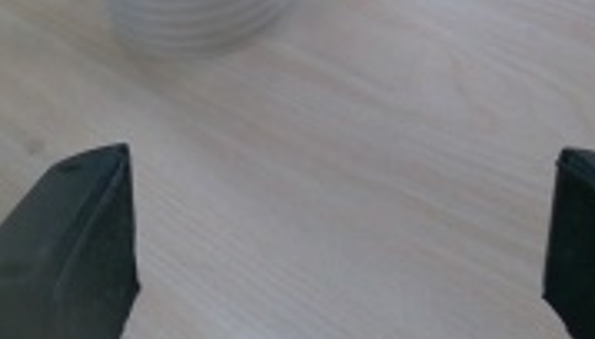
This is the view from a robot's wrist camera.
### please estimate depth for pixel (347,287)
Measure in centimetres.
17.7 centimetres

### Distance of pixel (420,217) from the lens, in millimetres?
189 millimetres

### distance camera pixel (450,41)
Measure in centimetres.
23.4 centimetres

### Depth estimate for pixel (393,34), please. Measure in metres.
0.239 metres

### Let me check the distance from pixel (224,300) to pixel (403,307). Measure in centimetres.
4.3 centimetres

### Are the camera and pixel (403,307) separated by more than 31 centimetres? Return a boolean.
false

